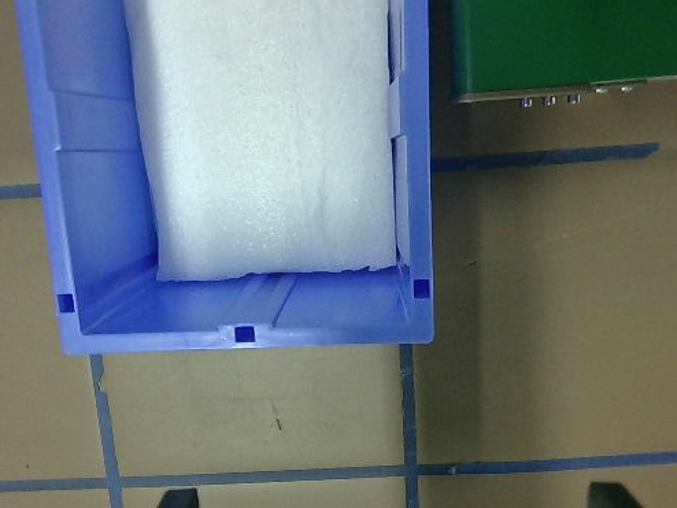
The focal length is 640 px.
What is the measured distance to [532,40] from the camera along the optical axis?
36.5 cm

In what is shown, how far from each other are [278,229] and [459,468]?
239mm

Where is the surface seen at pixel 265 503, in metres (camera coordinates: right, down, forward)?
(-0.059, 0.200, 0.503)

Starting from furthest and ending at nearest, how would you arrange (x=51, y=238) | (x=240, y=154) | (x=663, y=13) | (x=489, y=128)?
(x=489, y=128) → (x=240, y=154) → (x=663, y=13) → (x=51, y=238)

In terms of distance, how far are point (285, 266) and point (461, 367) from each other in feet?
0.52

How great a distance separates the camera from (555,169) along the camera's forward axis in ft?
1.48

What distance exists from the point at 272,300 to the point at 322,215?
0.07 meters

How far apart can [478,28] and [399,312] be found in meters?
0.17

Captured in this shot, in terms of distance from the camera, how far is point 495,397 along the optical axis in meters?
0.48

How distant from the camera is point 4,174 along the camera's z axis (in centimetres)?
46.1

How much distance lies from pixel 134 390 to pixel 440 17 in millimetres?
350

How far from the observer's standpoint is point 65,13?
13.37 inches

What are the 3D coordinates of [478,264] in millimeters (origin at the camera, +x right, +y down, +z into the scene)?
(102, 8, 463)

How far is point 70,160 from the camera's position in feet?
1.11

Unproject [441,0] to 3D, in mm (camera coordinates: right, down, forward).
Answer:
(67, -164, 417)

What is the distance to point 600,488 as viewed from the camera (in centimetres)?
13.8

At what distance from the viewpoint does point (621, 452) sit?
19.18 inches

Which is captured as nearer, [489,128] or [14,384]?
[489,128]

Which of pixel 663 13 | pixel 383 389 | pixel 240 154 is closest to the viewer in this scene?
pixel 663 13

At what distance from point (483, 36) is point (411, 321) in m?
0.17

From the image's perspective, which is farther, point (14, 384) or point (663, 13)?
point (14, 384)

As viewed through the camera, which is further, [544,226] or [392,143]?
[544,226]

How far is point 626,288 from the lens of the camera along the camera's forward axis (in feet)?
1.52
